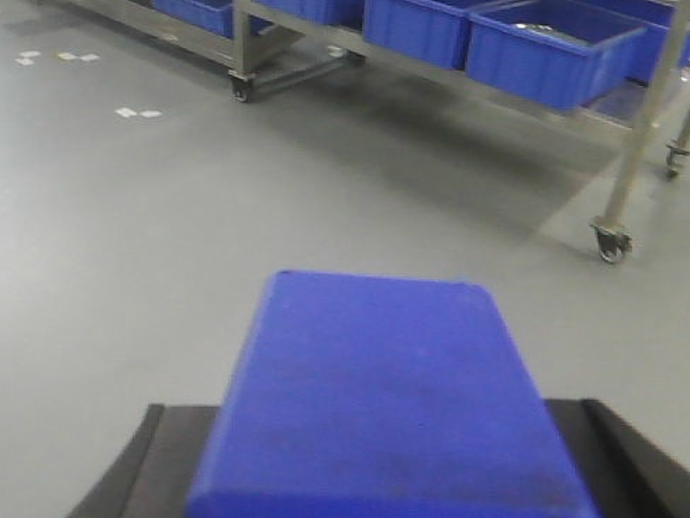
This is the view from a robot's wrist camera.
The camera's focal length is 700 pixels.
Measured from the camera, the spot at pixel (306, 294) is 0.4 ft away.
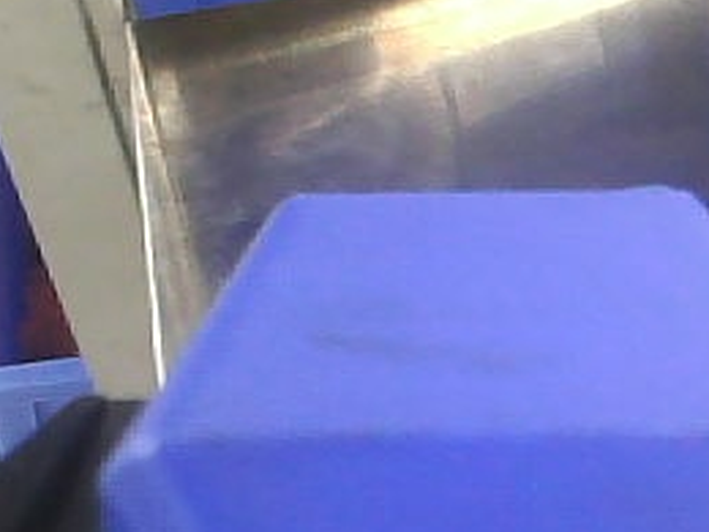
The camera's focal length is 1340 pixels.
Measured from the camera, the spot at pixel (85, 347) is 2.1 ft away.
